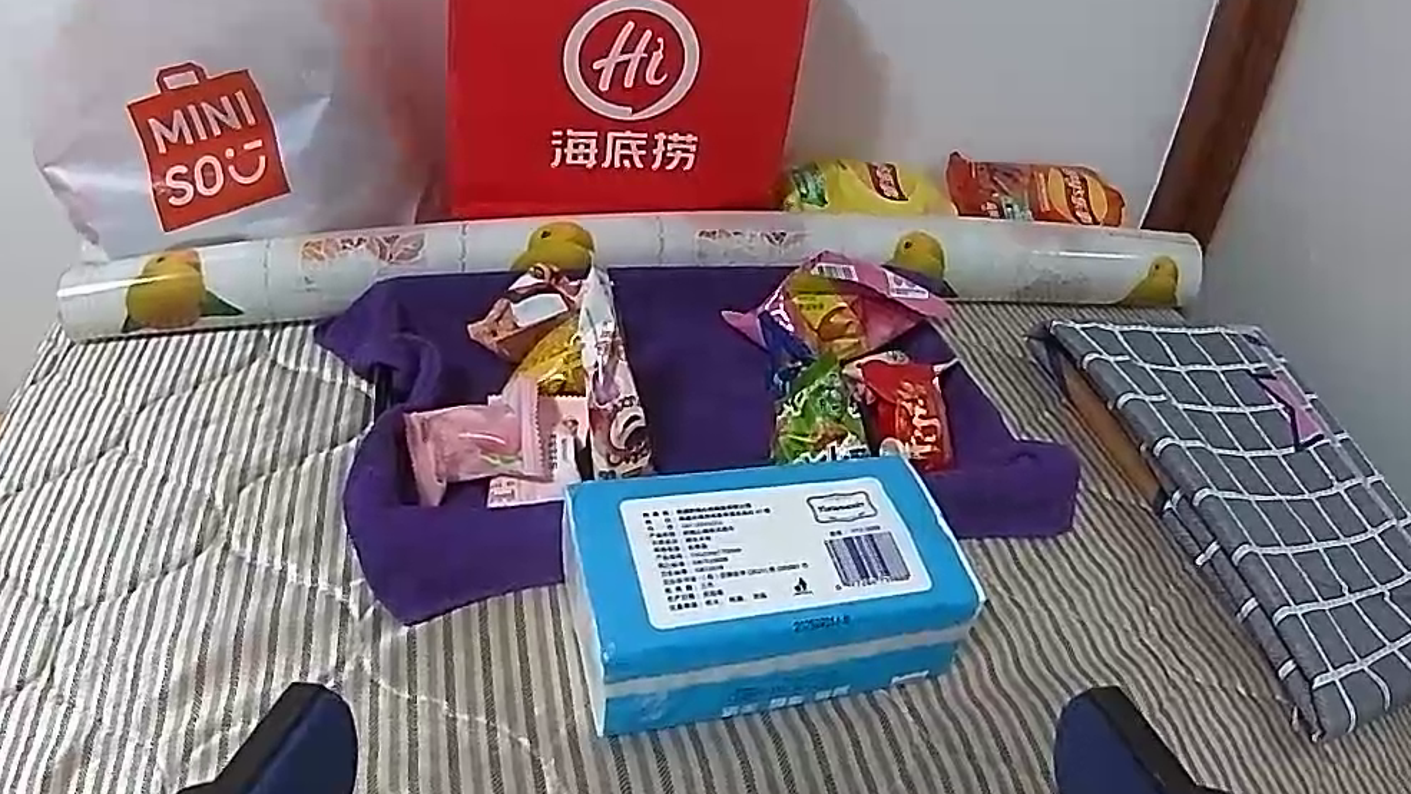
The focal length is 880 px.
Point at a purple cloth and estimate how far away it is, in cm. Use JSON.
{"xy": [676, 367], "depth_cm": 51.8}
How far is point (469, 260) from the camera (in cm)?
50.8
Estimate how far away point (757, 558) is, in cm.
33.5
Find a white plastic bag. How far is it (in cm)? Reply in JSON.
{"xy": [191, 53], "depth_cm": 40.1}
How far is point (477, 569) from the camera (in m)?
0.36
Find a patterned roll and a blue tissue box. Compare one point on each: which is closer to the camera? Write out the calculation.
Patterned roll: pixel (731, 242), depth ≈ 55.1 cm
Blue tissue box: pixel (774, 586), depth ≈ 32.7 cm
Comparison: 32.7 < 55.1
Closer to the camera: blue tissue box
